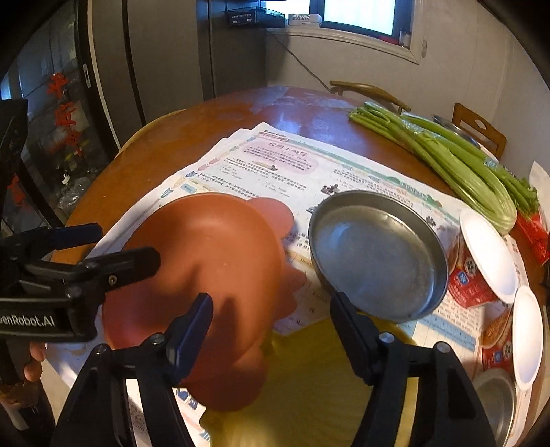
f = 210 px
Query: From the point at <315, 406>, how far is the point at <292, 187>? Use m. Reply in plain English.
Result: The estimated distance from the point at <292, 187> to the point at <315, 406> is 0.211 meters.
Query: Quick one: depth of the point at <266, 408>? Use m. Reply in plain English.
Result: The distance from the camera to the point at <266, 408> is 0.100 meters.
Query: Say whether the point at <234, 205> is located less than 0.42 meters from the camera that shot this. True or false?
Result: true
Query: quick check: the point at <315, 406> or the point at <409, 212> closer to cam? Reply in plain English.
Result: Between the point at <315, 406> and the point at <409, 212>, the one closer to the camera is the point at <315, 406>.
Query: Tell me how far into the scene the point at <292, 187> sits, measured from the camera. Use m. Reply in plain English.
Result: The scene depth at the point at <292, 187> is 0.233 meters.
Query: What's the depth to the point at <349, 323>? Use m. Reply in plain English.
Result: The camera is separated from the point at <349, 323> by 0.086 meters.
